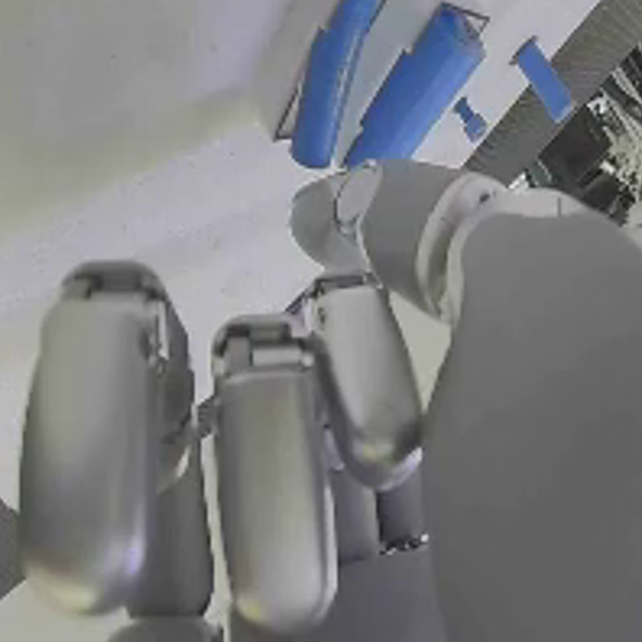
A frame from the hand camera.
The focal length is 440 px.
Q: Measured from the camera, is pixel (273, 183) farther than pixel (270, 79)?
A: yes
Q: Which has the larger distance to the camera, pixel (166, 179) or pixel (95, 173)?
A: Pixel (166, 179) is deeper.
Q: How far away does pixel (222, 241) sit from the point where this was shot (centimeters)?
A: Approximately 20 cm.
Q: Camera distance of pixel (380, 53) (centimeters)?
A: It's roughly 13 cm from the lens.
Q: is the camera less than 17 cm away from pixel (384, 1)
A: yes
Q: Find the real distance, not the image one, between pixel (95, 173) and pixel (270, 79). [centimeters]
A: My estimate is 6 cm.
